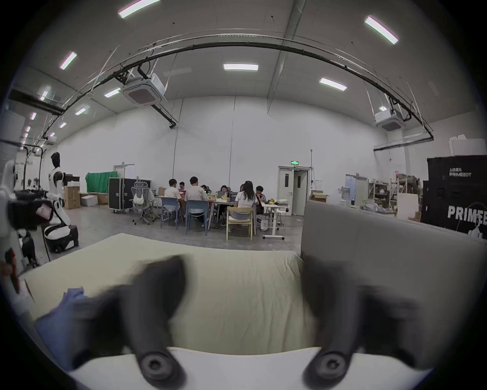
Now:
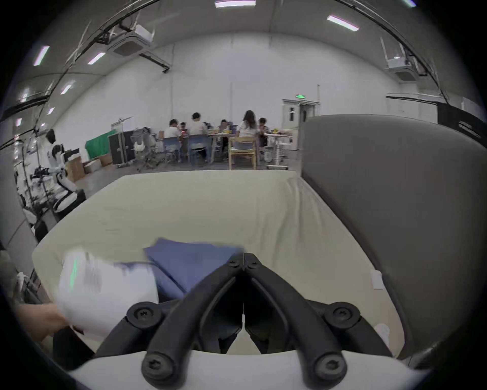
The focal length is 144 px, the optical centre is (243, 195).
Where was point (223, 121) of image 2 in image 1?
[222, 187]
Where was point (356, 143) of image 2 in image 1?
[357, 239]
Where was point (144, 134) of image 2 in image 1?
[145, 189]
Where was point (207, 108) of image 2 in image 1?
[206, 170]
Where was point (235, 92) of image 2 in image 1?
[235, 158]
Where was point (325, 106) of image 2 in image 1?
[317, 170]
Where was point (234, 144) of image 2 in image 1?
[232, 214]
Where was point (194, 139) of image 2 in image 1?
[192, 204]
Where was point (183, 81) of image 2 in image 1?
[187, 140]
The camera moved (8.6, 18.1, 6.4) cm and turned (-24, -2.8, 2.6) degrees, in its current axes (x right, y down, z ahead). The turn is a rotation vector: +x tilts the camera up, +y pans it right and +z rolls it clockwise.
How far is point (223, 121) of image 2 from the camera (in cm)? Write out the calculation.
In image 1: (222, 187)
Lens distortion: too large to triangulate
Depth ~ 411.5 cm
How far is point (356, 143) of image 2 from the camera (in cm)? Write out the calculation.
In image 1: (357, 239)
Lens distortion: too large to triangulate
Depth ~ 46.7 cm
